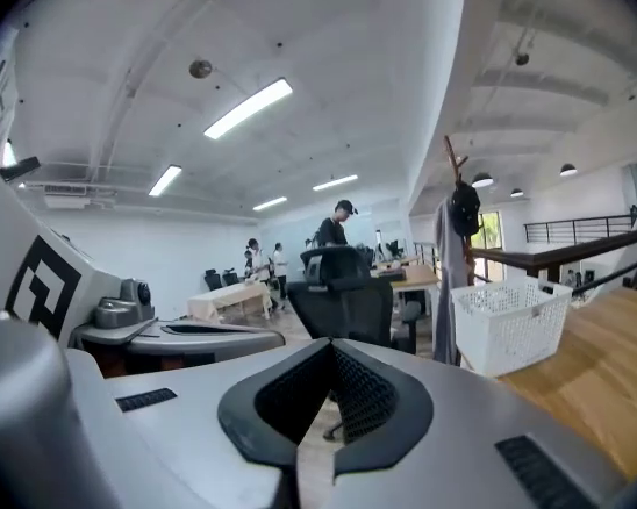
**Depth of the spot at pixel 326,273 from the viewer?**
27.1 inches from the camera.

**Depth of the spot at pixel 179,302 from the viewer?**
143.2 inches from the camera.

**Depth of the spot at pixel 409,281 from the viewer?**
63.3 inches from the camera.

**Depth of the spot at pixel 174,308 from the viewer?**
137.6 inches from the camera.

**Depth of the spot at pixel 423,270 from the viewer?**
77.6 inches from the camera.

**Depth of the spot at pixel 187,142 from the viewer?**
103.9 inches from the camera.

